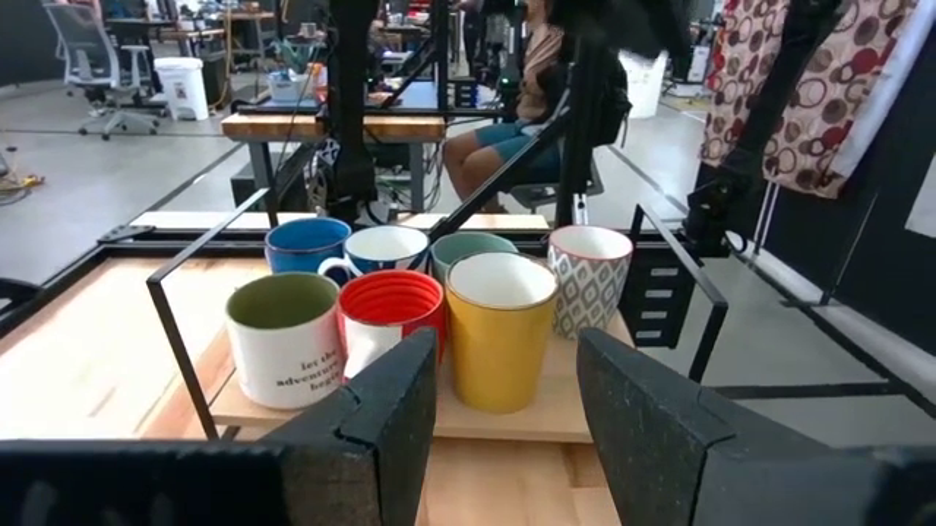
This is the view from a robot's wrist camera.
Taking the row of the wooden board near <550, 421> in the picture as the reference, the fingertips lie above it.
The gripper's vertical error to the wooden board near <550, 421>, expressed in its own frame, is 21.3 cm down.
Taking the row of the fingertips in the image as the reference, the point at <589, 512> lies below it.
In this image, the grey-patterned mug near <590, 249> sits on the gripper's right.
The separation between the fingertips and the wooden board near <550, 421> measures 33.1 cm.
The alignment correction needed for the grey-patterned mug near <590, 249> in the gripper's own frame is 10.9 cm to the right and 9.1 cm down.
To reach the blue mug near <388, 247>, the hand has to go left.
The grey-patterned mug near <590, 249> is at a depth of 48.0 cm.
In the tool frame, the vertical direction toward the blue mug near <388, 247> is down.
